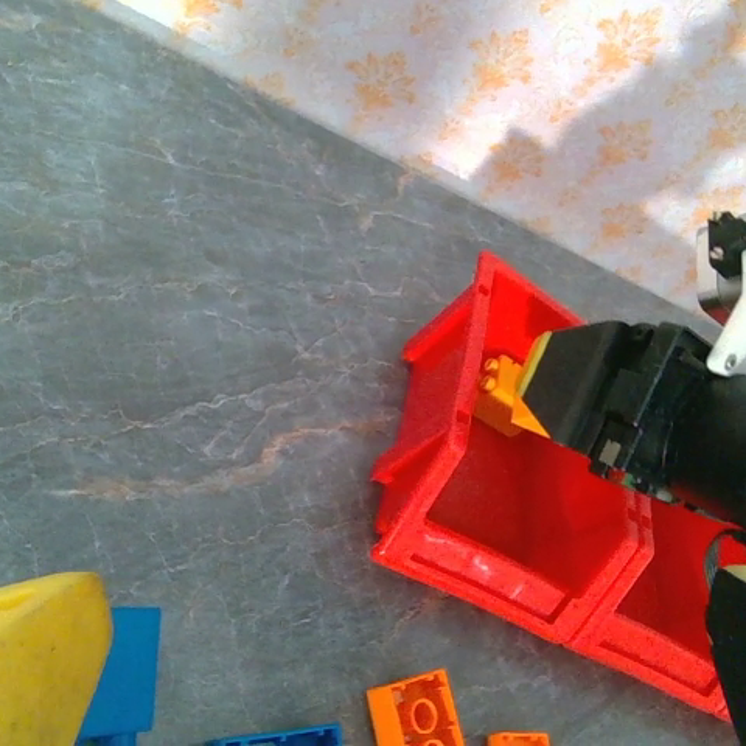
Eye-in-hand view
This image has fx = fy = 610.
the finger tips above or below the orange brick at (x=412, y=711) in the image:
above
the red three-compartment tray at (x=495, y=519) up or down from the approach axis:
down
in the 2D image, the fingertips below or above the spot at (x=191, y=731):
above
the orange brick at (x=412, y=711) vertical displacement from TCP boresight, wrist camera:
6.7 inches down
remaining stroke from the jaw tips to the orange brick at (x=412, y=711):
4.0 inches
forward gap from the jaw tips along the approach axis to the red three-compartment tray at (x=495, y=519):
8.8 inches
